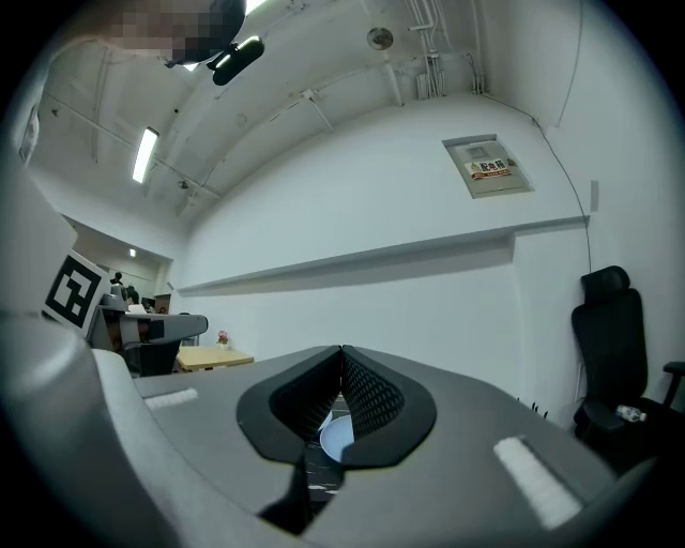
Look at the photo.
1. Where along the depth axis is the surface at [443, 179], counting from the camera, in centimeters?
approximately 77.8cm
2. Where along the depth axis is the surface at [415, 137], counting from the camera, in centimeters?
approximately 94.1cm
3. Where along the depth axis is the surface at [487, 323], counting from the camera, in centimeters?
approximately 63.6cm
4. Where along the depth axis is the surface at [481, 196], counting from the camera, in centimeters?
approximately 69.0cm
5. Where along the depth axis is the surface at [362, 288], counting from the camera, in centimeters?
approximately 99.4cm
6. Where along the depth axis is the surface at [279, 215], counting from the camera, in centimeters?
approximately 133.0cm
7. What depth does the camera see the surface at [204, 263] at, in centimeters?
approximately 192.1cm
